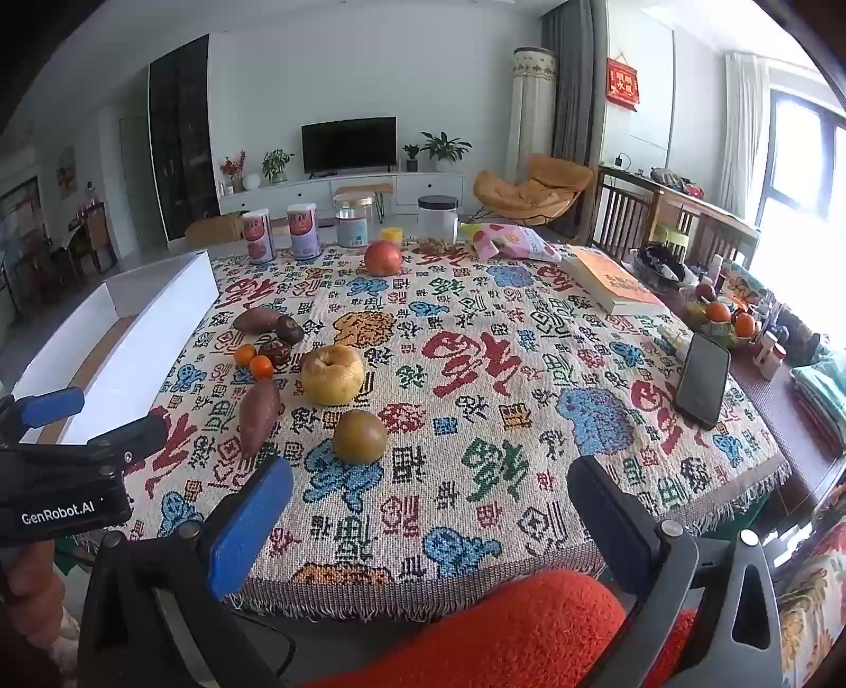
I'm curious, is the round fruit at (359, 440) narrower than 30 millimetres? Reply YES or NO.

NO

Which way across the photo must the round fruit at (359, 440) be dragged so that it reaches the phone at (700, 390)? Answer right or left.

right

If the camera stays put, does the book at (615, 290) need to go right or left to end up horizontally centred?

left

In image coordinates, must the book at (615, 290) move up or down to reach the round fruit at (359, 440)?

down

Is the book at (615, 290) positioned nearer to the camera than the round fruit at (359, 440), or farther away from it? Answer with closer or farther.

farther

